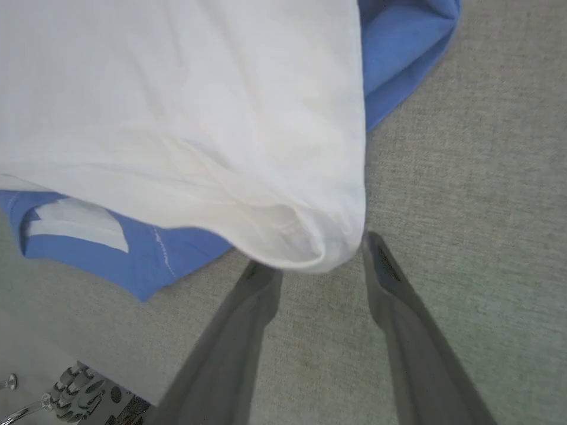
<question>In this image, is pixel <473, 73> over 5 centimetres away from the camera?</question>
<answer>yes</answer>
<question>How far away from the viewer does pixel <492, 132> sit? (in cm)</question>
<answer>9.8</answer>
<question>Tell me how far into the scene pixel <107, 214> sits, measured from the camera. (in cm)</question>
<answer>18.0</answer>
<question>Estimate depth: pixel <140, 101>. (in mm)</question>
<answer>166</answer>
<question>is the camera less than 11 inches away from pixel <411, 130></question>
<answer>yes</answer>
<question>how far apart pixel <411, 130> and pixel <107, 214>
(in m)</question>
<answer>0.173</answer>
